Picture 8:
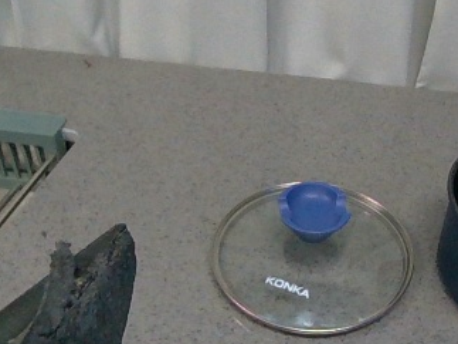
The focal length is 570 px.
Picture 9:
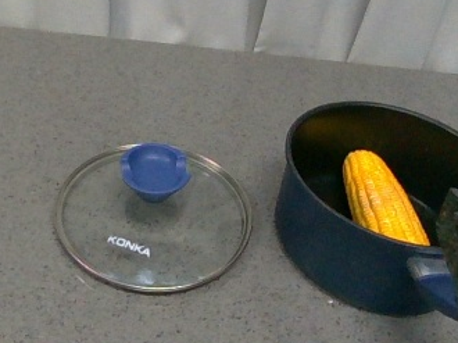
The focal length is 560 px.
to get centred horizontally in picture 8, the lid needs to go left.
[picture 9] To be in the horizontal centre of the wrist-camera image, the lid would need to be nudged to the right.
